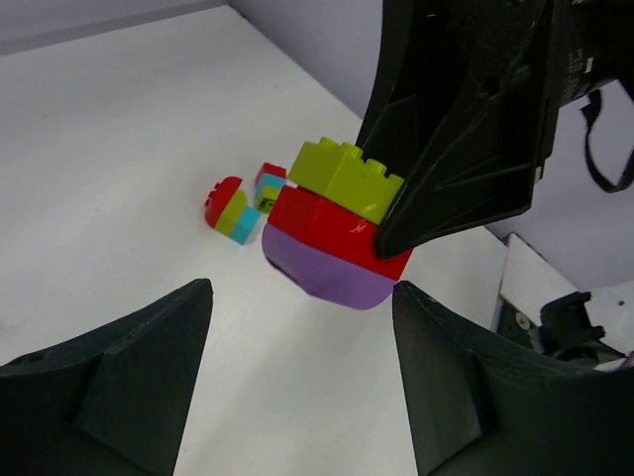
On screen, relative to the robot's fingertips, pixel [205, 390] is lower.
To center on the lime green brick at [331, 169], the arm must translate right.
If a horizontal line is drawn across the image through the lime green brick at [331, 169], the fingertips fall below it.
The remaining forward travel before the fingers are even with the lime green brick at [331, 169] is 1.6 in.
